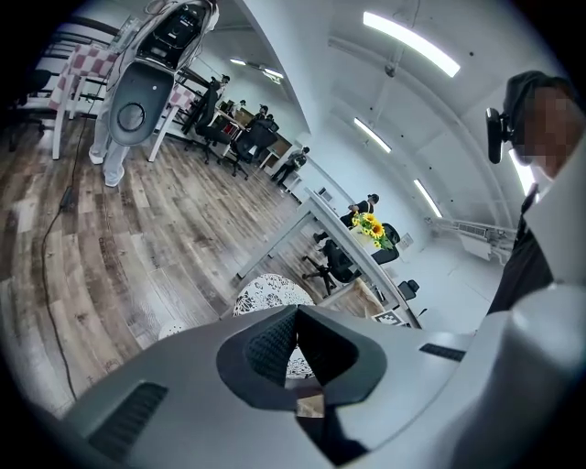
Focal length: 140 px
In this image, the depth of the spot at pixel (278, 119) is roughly 4.182 metres.
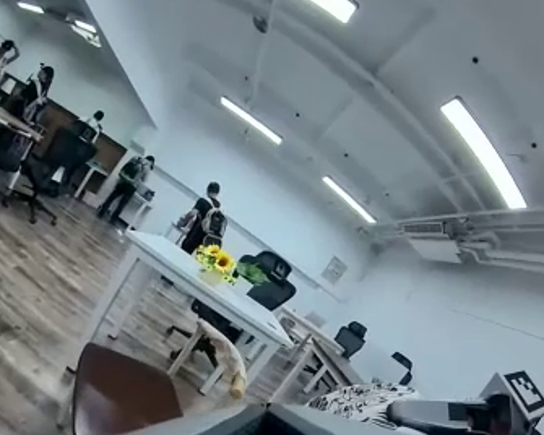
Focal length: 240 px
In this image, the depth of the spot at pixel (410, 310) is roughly 3.806 metres.
